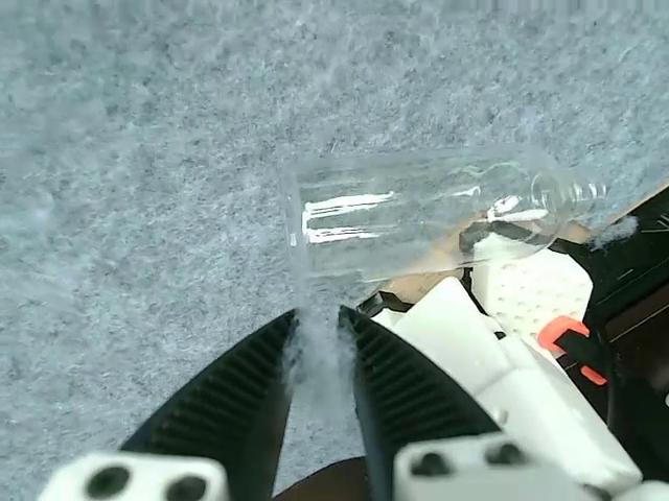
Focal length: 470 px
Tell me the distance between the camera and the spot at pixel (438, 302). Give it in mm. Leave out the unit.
188
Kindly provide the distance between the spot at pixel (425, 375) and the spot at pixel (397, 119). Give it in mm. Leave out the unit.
91
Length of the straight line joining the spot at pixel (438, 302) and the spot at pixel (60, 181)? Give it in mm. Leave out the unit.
141
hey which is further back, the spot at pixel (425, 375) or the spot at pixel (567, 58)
spot at pixel (567, 58)
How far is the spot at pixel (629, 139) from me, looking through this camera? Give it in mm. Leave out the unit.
183
